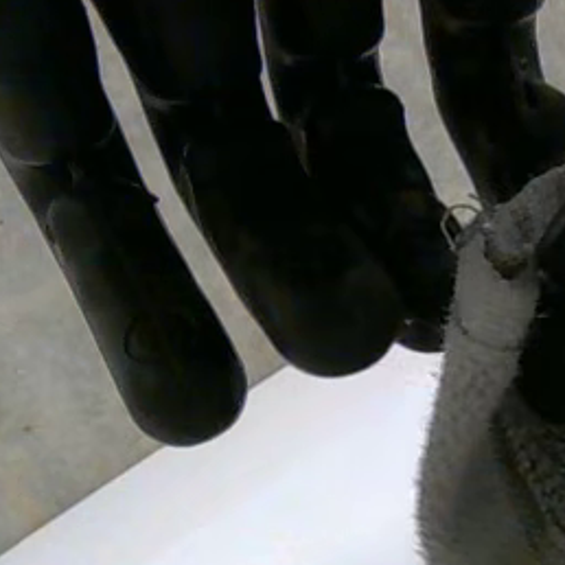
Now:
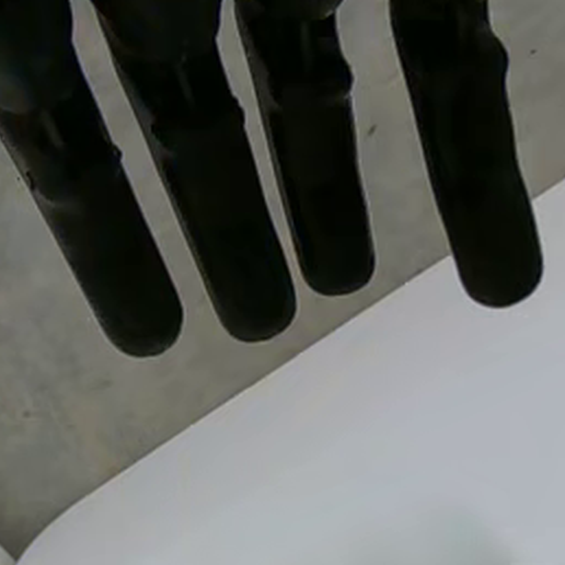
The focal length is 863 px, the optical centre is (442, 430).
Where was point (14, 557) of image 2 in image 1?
out of view
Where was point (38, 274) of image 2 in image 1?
out of view
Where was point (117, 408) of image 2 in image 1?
[42, 454]
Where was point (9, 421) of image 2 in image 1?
out of view
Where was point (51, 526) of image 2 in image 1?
out of view
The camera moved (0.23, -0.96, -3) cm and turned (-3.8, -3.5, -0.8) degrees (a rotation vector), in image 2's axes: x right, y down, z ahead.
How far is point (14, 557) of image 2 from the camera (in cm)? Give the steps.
In image 1: out of view, so can't triangulate
Depth by eye ≈ 58.3 cm
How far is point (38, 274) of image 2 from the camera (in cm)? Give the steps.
In image 1: out of view, so can't triangulate
Depth by eye ≈ 53.6 cm
